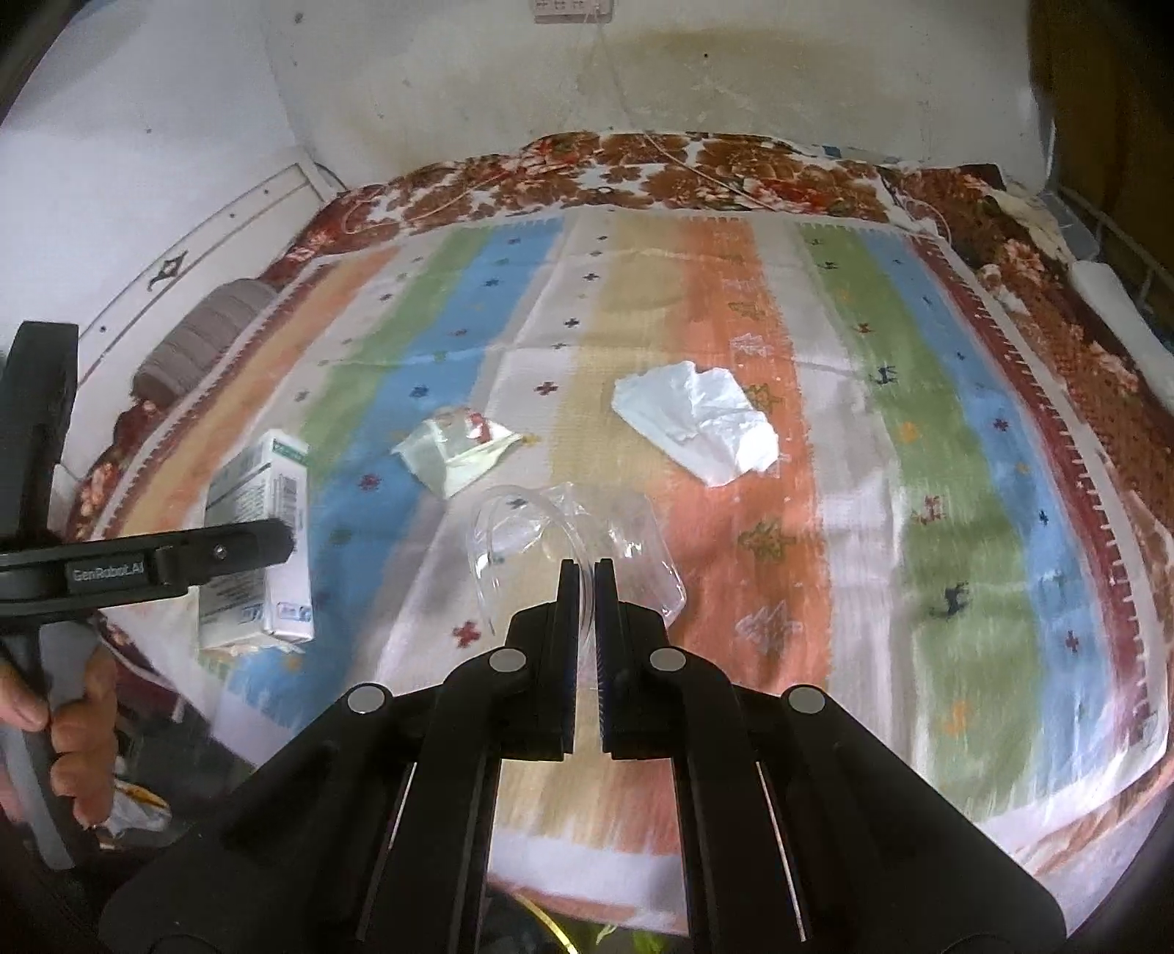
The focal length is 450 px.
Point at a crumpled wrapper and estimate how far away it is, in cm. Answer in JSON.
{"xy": [450, 452], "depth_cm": 34.3}
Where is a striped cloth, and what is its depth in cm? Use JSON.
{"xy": [918, 514], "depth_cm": 27.8}
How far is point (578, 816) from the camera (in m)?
0.193
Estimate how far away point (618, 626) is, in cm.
9.1
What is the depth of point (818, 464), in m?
0.324
